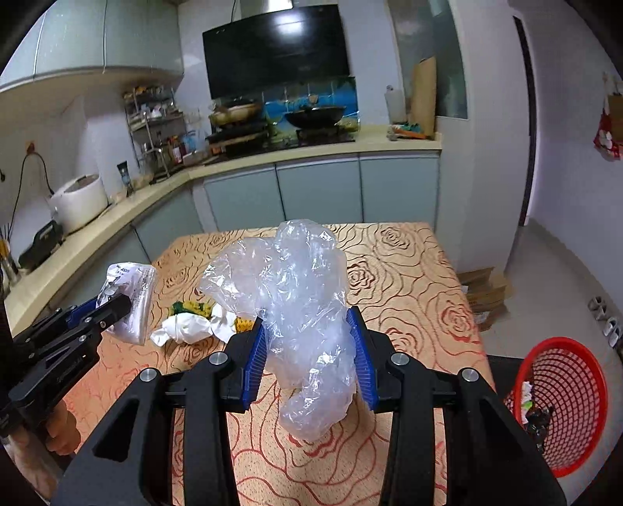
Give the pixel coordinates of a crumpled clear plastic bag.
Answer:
(296, 292)

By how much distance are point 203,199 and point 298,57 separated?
0.974 m

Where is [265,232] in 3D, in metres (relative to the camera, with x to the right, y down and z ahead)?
(-0.099, -0.054, 0.538)

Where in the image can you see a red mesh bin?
(561, 401)

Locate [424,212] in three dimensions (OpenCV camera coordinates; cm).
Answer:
(55.4, -20.9, 104.9)

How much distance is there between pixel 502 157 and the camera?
0.614 meters

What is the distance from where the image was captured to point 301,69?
3.535ft

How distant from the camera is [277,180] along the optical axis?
1.012m

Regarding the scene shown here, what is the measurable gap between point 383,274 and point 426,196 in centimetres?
83.4

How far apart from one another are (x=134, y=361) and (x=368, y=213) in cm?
103.1

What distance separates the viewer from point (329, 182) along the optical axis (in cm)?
100.6

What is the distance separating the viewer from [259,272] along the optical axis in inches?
5.05

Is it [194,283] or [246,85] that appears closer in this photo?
[194,283]

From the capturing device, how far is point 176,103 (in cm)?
120.7

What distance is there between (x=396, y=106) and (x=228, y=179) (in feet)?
3.481

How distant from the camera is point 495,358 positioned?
1.137ft

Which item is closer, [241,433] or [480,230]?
[241,433]

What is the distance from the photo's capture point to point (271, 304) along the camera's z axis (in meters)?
0.119

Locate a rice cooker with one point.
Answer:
(80, 201)

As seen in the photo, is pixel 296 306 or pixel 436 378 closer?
pixel 436 378
